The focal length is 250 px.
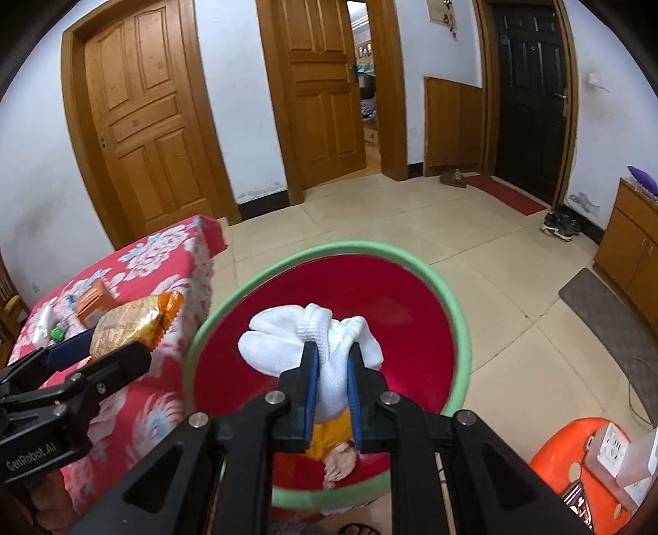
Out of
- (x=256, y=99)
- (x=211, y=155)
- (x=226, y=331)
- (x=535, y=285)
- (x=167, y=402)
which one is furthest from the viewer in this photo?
(x=211, y=155)

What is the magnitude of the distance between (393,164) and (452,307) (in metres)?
1.96

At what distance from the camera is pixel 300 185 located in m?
1.60

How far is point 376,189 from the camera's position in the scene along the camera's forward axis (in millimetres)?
1729

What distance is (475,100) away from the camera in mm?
1458

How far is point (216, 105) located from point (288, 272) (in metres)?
1.42

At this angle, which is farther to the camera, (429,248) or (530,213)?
(530,213)

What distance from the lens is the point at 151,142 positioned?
116.2 cm

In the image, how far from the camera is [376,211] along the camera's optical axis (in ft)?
4.83

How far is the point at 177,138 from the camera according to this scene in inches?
48.29

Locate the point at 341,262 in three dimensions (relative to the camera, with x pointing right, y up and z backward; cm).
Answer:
(1.3, 2.5, -26.6)

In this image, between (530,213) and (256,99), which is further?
(530,213)

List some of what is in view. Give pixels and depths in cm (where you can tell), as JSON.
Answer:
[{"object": "orange stool", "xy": [578, 457]}, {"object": "white cloth wad", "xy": [333, 367], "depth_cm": 10.7}]

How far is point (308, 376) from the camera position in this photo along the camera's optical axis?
90 millimetres

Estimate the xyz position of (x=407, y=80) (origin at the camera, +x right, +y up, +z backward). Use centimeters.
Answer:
(56.1, 147.7, -130.6)

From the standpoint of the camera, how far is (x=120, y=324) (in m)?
0.11

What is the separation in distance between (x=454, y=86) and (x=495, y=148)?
2.441 ft

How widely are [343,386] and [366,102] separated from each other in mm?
3199
